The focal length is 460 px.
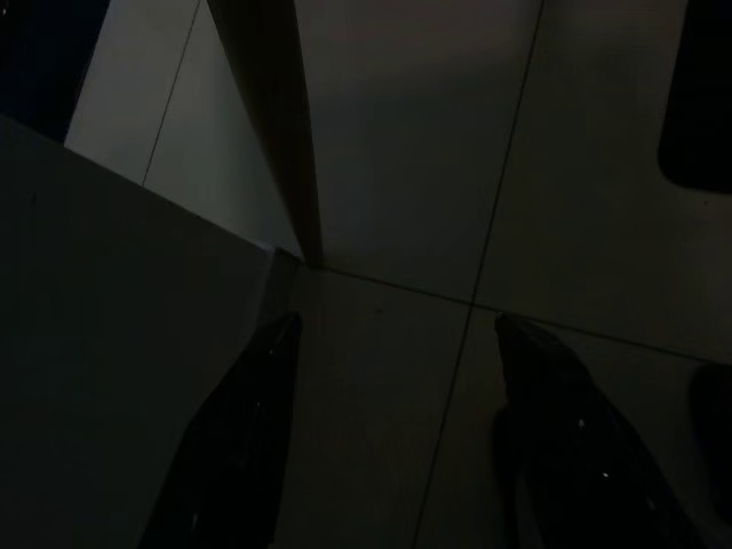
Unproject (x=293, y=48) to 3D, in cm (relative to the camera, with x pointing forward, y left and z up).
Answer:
(26.8, 4.3, 13.5)

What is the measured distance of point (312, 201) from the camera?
19.10 inches

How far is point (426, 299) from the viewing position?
644 mm

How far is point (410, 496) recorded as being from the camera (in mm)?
614

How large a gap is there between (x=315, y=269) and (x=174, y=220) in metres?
0.292

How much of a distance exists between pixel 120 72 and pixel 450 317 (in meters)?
0.726

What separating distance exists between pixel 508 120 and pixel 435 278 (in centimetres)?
25.6

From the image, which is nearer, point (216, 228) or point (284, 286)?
point (216, 228)

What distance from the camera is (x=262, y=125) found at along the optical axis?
328mm

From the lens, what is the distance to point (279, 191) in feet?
1.446

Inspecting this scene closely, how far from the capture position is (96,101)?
82.3 centimetres

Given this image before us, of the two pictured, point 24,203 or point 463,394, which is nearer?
point 24,203

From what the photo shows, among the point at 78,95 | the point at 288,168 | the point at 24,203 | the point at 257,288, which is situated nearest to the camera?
the point at 24,203

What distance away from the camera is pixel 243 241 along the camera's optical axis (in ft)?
1.736

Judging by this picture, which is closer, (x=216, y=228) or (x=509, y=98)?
(x=216, y=228)

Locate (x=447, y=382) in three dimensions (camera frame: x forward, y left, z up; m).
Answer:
(0.625, -0.110, -0.144)

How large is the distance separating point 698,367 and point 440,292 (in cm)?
33.8

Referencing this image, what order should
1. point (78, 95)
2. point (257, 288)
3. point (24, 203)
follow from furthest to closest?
point (78, 95), point (257, 288), point (24, 203)

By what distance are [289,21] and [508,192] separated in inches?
18.34

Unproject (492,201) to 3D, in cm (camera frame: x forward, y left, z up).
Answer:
(64.8, -17.8, 10.6)

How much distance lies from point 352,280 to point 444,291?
13.1 cm

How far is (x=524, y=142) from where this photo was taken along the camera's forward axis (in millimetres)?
656

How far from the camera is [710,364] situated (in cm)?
57.3
